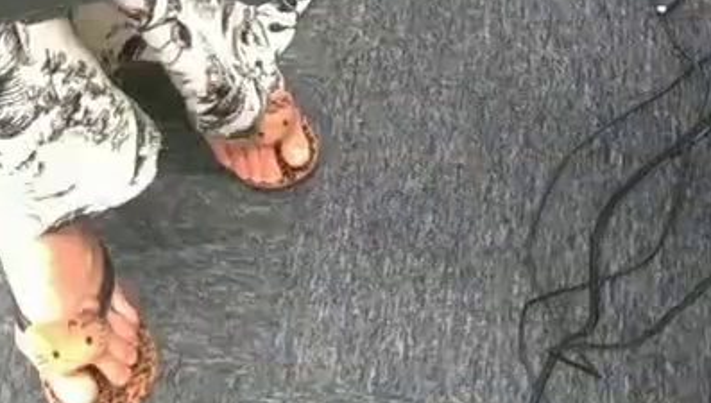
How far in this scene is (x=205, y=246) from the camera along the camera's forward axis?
75.3 centimetres

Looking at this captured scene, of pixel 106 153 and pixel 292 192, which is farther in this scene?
pixel 292 192

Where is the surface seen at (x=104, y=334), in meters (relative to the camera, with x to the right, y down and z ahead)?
(-0.194, 0.103, 0.608)

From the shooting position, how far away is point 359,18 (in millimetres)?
811

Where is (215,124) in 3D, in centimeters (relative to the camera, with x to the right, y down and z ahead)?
(-11.9, -6.7, 66.8)

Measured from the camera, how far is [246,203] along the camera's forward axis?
763mm

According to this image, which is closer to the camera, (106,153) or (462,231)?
(106,153)

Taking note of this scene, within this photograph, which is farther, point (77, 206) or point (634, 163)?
point (634, 163)

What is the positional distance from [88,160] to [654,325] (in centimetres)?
48.9

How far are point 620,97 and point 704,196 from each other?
125 mm

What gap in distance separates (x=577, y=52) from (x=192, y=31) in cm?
39.9

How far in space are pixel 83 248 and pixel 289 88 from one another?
283 millimetres

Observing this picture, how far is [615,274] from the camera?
0.691 m

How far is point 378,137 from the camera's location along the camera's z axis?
76.5cm

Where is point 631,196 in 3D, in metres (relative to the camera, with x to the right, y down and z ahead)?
(0.261, -0.005, 0.713)

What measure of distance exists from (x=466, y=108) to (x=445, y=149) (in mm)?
49

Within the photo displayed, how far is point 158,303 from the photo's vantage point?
74.2cm

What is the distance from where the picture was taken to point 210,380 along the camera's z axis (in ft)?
2.326

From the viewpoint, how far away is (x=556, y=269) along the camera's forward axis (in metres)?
0.701

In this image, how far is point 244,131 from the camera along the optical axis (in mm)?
705

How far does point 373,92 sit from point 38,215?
35.7 cm
